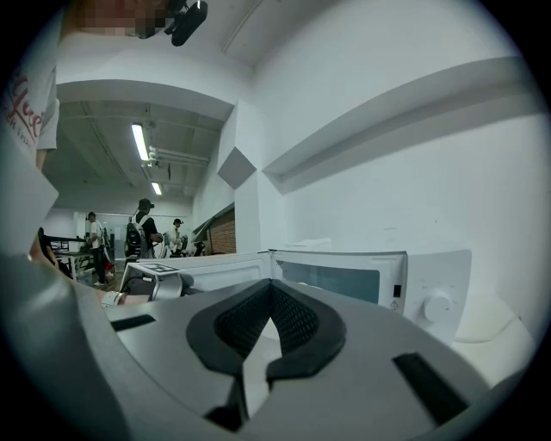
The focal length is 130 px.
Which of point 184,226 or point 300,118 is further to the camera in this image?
point 184,226

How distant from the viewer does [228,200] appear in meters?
1.446

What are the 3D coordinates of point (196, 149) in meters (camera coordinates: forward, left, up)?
(2.675, 1.870, 1.646)

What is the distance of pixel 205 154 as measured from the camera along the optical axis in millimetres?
2910

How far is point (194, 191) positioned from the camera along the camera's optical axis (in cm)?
451.6

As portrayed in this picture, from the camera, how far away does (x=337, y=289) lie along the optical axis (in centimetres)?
46.8

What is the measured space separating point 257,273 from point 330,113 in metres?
0.662

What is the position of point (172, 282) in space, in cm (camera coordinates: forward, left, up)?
(12.0, 11.8, -7.6)

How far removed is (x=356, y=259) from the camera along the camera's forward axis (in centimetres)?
21.1

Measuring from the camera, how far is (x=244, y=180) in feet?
3.161

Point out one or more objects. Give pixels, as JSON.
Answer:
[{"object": "control knob", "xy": [437, 306]}]

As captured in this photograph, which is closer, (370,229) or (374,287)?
(374,287)

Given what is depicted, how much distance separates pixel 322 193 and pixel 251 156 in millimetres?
508

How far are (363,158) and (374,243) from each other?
368 mm

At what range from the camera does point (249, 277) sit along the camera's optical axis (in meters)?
0.354

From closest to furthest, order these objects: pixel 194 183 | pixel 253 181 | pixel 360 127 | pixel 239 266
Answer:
1. pixel 239 266
2. pixel 360 127
3. pixel 253 181
4. pixel 194 183

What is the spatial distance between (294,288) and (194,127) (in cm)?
307.6

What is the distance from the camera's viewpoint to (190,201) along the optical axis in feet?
15.824
